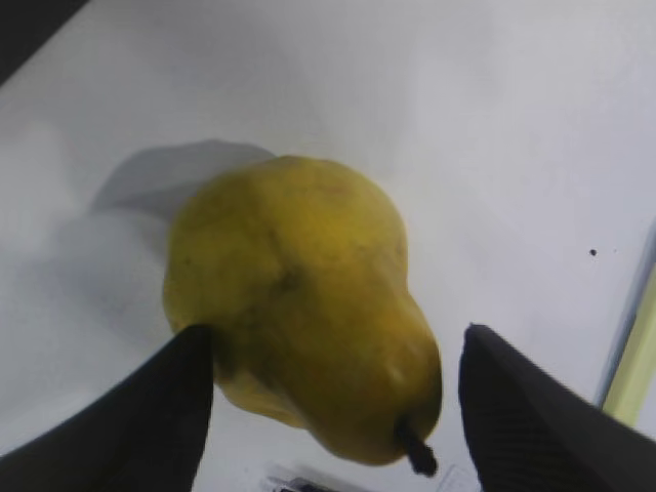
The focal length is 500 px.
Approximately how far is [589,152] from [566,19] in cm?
5.2

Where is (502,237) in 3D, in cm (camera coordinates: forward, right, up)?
(19.7, 6.8, -0.3)

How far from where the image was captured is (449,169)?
0.612 ft

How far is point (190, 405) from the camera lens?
10.0 cm

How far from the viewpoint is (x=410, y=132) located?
0.18 meters

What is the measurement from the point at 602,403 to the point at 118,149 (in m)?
0.22

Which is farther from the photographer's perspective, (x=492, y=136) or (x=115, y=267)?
(x=492, y=136)

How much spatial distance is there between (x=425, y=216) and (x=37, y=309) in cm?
12.9

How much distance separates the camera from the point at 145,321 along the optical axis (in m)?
0.16

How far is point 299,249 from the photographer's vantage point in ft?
0.35

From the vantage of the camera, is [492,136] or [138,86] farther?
[492,136]

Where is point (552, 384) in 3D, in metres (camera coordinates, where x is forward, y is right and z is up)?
(0.090, 0.040, -0.028)

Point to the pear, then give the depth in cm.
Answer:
[302, 302], 10.2 cm

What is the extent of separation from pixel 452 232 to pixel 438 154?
0.098ft

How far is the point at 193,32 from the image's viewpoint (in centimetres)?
15.3

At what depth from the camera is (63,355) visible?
0.15m

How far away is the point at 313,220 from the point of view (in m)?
0.11
